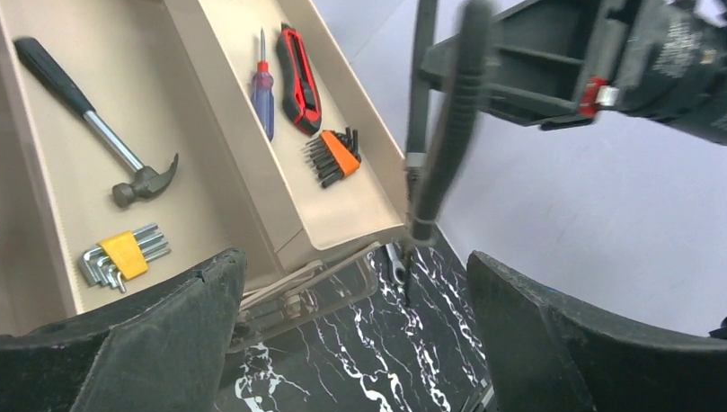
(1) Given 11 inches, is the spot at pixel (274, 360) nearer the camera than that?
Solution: No
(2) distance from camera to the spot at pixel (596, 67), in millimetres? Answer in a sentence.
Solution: From the lens, the spot at pixel (596, 67) is about 193 millimetres away.
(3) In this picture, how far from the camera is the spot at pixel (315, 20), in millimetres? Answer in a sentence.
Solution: The range from the camera to the spot at pixel (315, 20) is 458 millimetres.
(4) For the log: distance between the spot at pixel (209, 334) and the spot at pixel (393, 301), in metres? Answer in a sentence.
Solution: The spot at pixel (209, 334) and the spot at pixel (393, 301) are 0.532 metres apart.
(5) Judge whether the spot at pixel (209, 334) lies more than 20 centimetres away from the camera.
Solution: No
